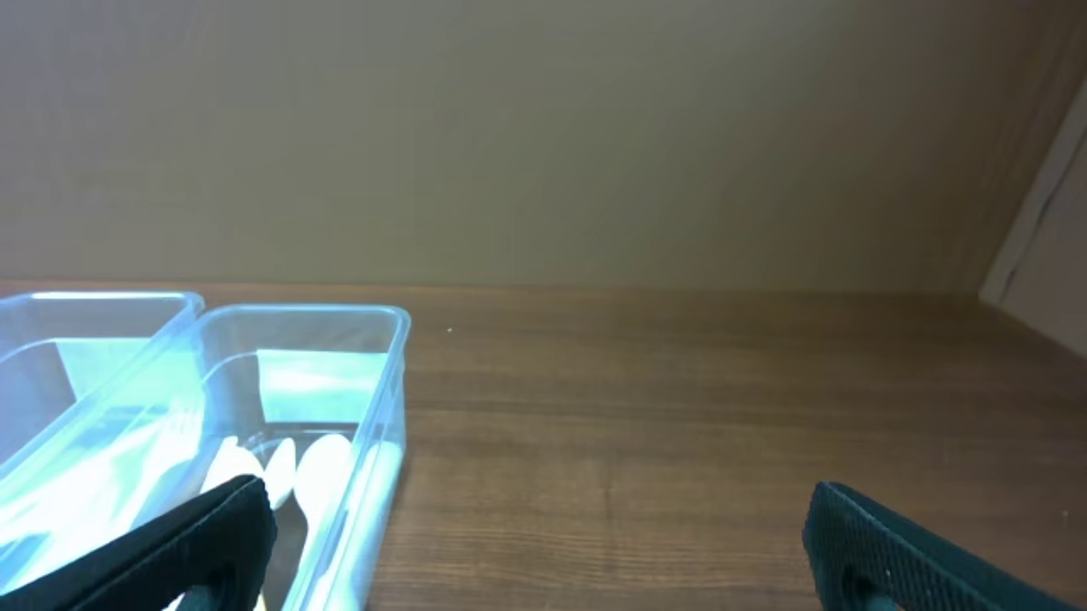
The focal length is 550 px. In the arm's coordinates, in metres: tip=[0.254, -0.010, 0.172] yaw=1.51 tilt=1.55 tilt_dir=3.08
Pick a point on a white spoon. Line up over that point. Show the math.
White spoon: at (318, 477)
Where the gripper would land: below the picture
Gap right in the picture: about -0.133 m
Gap up in the picture: about 0.185 m
Picture right, in the arm's axes = (cos(yaw), sin(yaw)) = (cos(1.51), sin(1.51)) = (0.061, 0.998)
Picture up, in the arm's axes = (-sin(yaw), cos(yaw)) = (-0.998, 0.061)
Move = gap right * picture right + gap up * picture up = -0.133 * (0.061, 0.998) + 0.185 * (-0.998, 0.061) = (-0.193, -0.121) m
Target = tip + move = (0.254, -0.010) + (-0.193, -0.121) = (0.061, -0.131) m
Distance to move = sqrt((-0.193)^2 + (-0.121)^2) = 0.228 m
Lined up before moving (within 0.02 m)? 0.228 >= 0.02, so no
